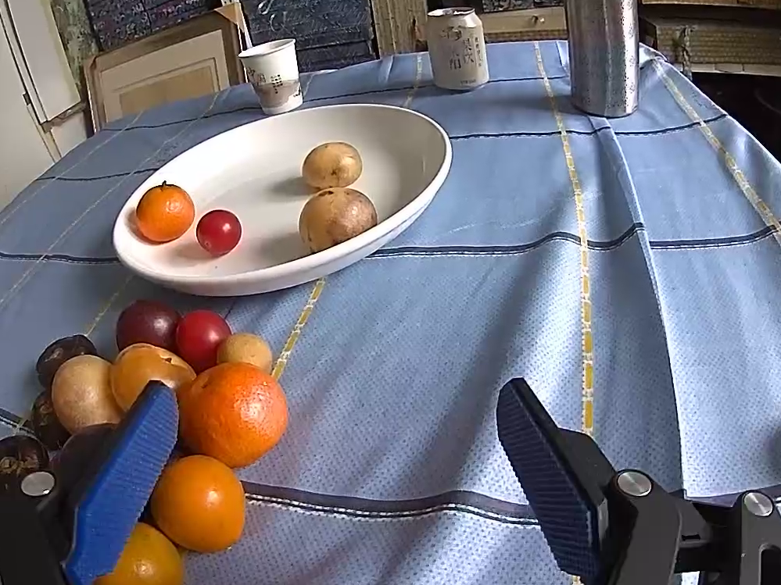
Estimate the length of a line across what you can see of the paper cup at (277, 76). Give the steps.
Physical size ≈ 5.9 cm
Edges: (251, 84), (297, 71)
Apparent size = sqrt((297 - 251)^2 + (84 - 71)^2) = 48 px
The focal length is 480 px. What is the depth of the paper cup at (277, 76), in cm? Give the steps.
Distance from the camera = focal length * physical size / apparent size = 480 * 5.9 / 48 = 59.0 cm
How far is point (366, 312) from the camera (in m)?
0.261
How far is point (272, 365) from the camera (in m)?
0.244
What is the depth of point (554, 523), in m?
0.073
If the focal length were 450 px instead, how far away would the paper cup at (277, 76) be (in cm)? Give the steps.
Distance from the camera = focal length * physical size / apparent size = 450 * 5.9 / 48 = 55.3 cm
